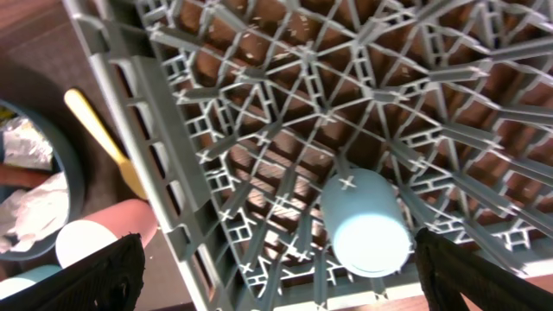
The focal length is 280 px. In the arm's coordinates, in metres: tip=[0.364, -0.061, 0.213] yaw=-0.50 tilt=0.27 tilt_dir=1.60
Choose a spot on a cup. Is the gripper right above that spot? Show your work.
Cup: pixel (367, 231)
Where the gripper would land: (302, 149)
Error right in the picture ≈ 0.054 m
Error up in the picture ≈ -0.045 m
Picture right, in the arm's axes = (cos(yaw), sin(yaw)) = (cos(-0.50), sin(-0.50)) = (0.878, -0.479)
Picture up, in the arm's axes = (-sin(yaw), cos(yaw)) = (0.479, 0.878)
Move = error right * picture right + error up * picture up = 0.054 * (0.878, -0.479) + (-0.045) * (0.479, 0.878) = (0.026, -0.065) m
Target = tip + move = (0.364, -0.061) + (0.026, -0.065) = (0.390, -0.126) m
Distance to move = sqrt(0.026^2 + (-0.065)^2) = 0.070 m
Lined up (within 0.02 m)? 0.070 >= 0.02, so no
